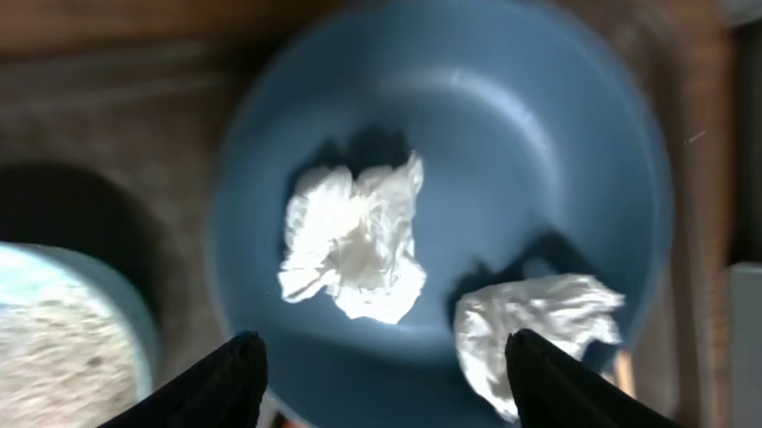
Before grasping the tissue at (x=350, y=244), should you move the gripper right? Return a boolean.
False

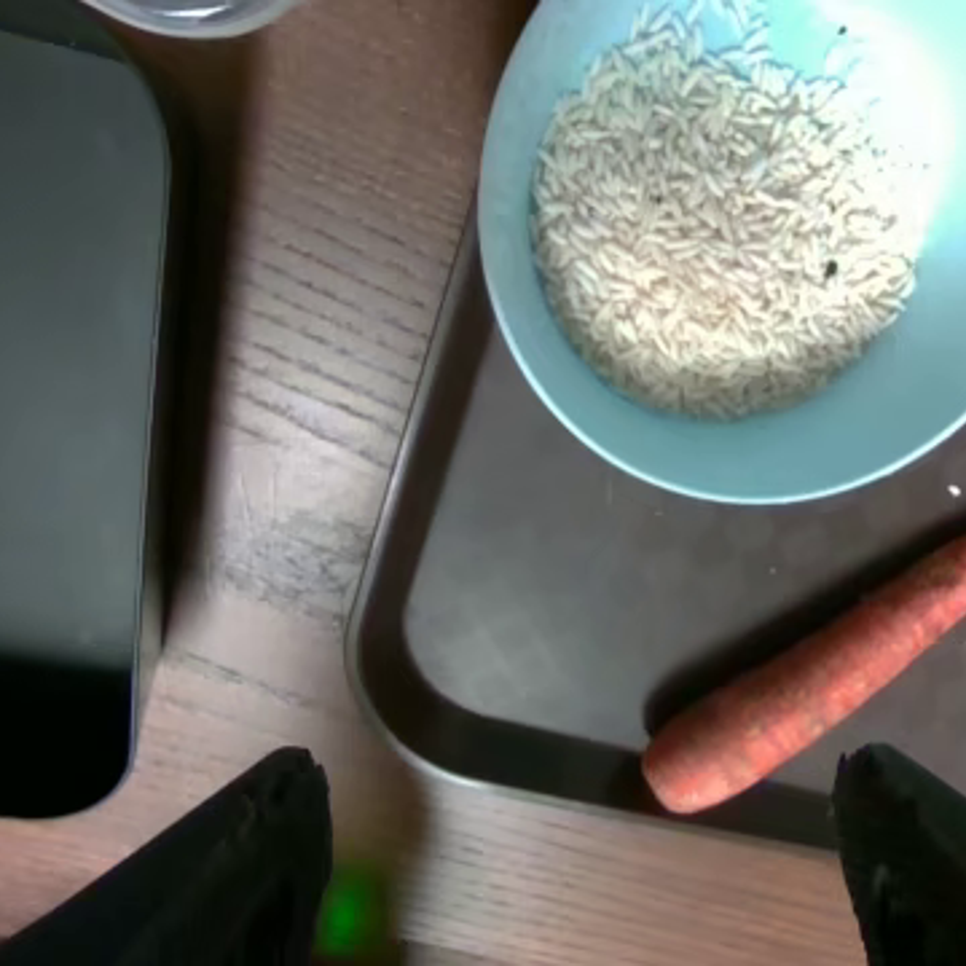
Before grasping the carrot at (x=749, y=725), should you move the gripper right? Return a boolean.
True

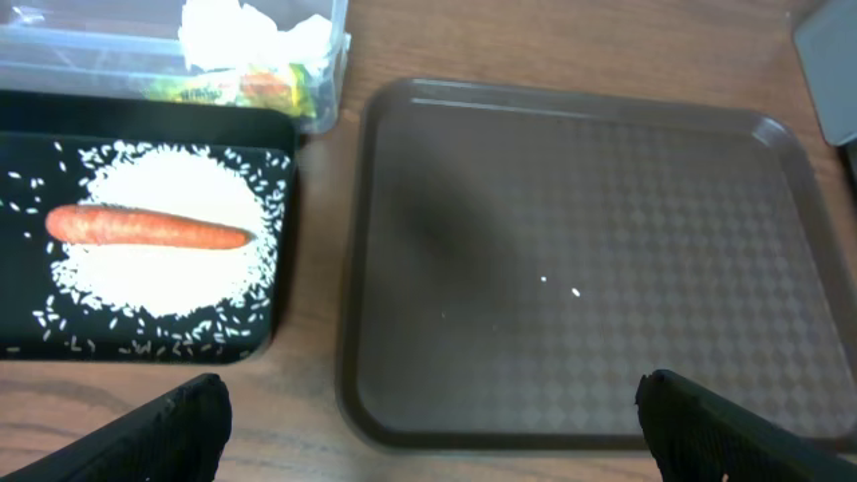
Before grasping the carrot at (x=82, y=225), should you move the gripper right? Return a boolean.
False

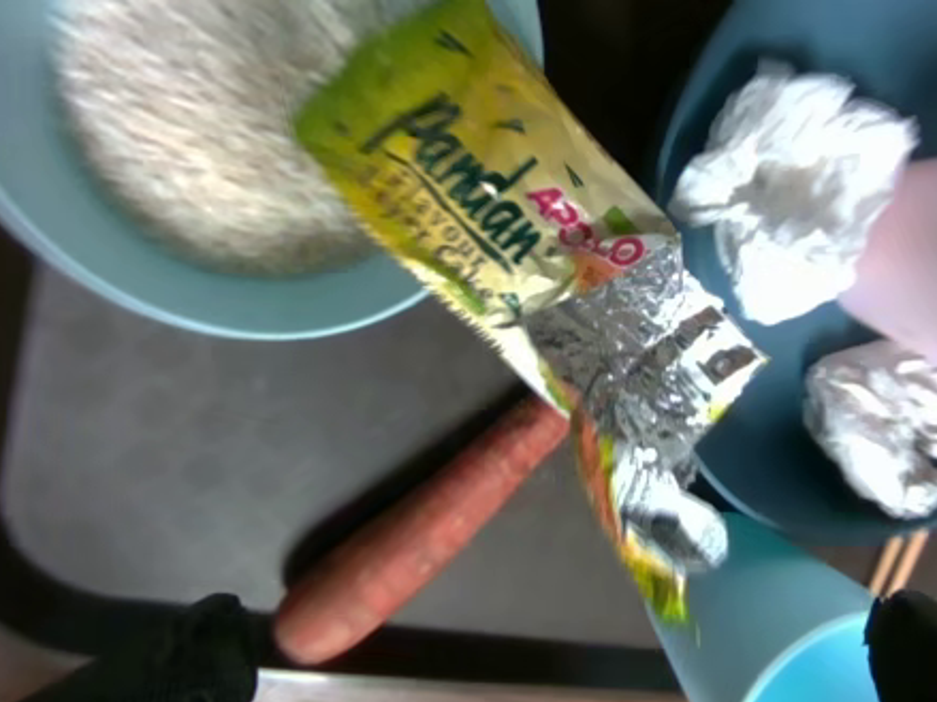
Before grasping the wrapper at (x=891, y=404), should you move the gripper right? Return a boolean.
True

